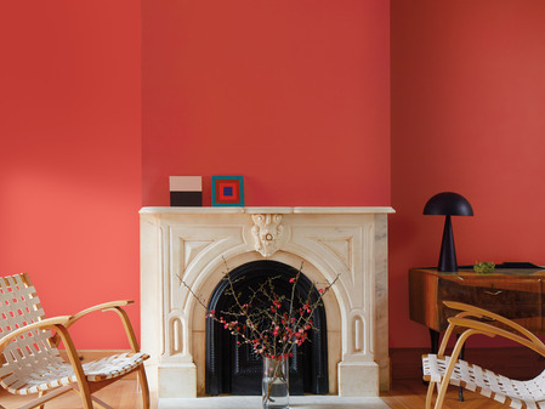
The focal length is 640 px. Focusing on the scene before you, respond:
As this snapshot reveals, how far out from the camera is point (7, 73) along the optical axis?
15.6 ft

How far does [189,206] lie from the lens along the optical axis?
13.8 feet

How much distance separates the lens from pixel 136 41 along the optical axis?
479 centimetres

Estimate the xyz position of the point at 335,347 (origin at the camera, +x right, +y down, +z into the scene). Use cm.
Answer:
(42, 96, 430)

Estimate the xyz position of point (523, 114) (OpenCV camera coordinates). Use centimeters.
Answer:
(190, -68, 480)

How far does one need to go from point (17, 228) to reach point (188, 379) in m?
1.75

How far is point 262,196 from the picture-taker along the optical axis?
4.34m

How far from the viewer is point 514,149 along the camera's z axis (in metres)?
4.79

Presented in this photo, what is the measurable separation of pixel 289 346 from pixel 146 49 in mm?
2199

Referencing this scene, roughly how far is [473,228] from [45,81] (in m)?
3.38

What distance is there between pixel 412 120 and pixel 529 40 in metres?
1.09

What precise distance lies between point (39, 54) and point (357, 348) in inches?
123

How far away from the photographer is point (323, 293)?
4.23 metres

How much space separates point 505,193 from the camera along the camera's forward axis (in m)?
4.79

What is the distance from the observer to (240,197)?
4.30 metres

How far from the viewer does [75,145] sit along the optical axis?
4768mm

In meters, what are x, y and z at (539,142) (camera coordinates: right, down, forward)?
(2.02, -0.47, 4.80)

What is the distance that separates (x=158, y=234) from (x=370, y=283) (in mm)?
1456
